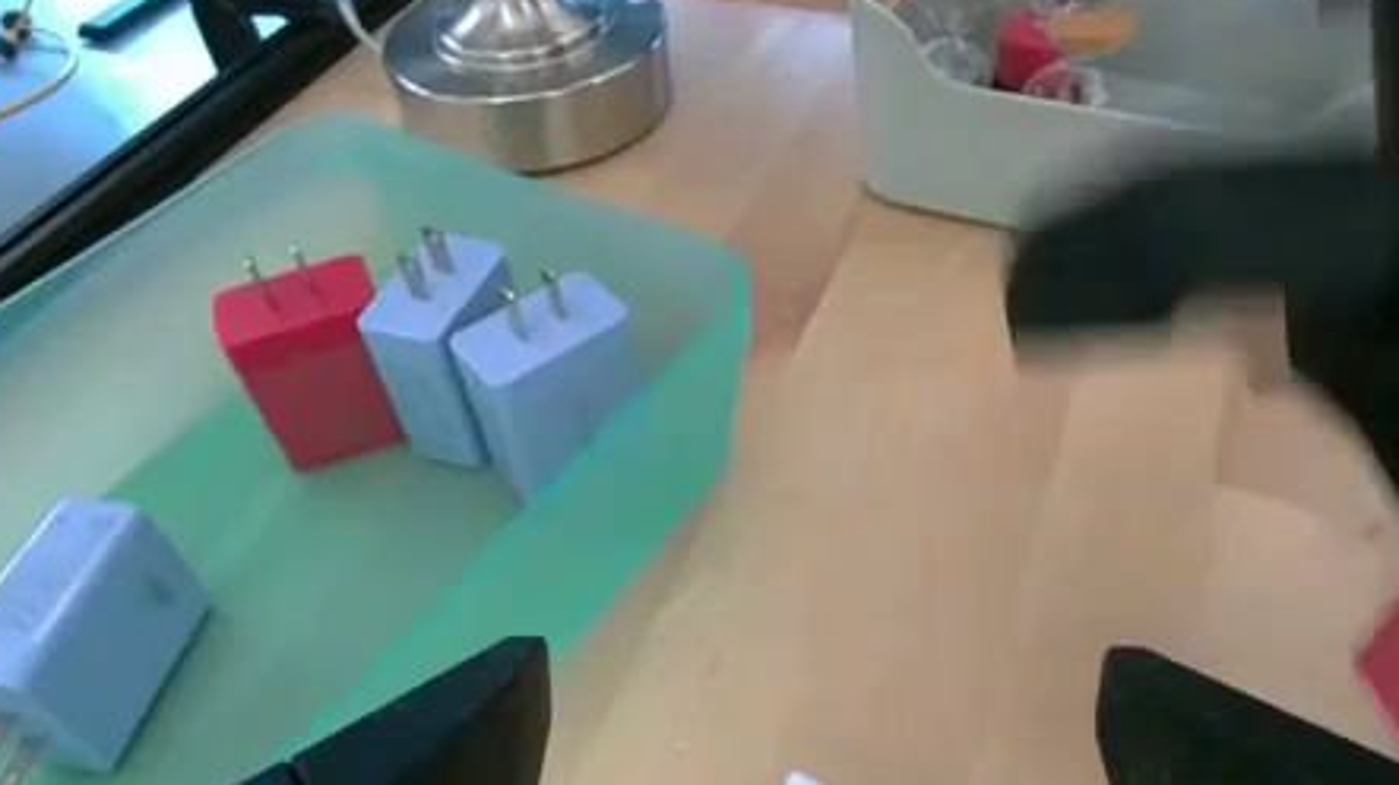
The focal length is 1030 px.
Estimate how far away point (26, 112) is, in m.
2.220
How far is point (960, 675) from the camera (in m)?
0.275
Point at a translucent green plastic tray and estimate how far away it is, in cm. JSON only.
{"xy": [375, 561], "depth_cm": 31.0}
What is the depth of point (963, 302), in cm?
37.1
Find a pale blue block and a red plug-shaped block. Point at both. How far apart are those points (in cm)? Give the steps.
Pale blue block: pixel (549, 381), depth ≈ 28.4 cm
Red plug-shaped block: pixel (289, 337), depth ≈ 29.4 cm
Offset in the image plane ≈ 7.8 cm
Depth offset = 29.4 − 28.4 = 1.0 cm
Total distance = √(offset in the image plane² + depth offset²) = √(7.8² + 1.0²) = 7.9 cm
